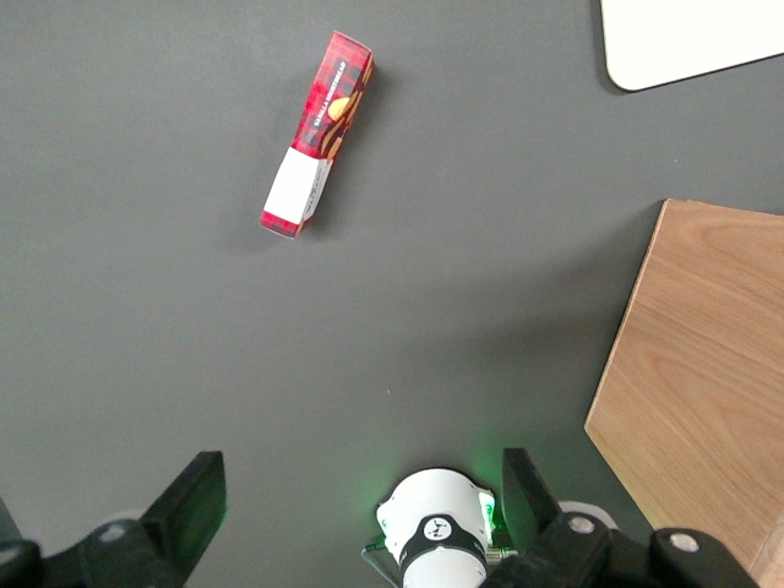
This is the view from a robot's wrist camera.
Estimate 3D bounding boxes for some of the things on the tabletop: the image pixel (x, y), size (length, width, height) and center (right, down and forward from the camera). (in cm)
red and white box: [338, 86]; [20.7, 5.0, 10.4]; [-7.9, -17.1, 53.7] cm

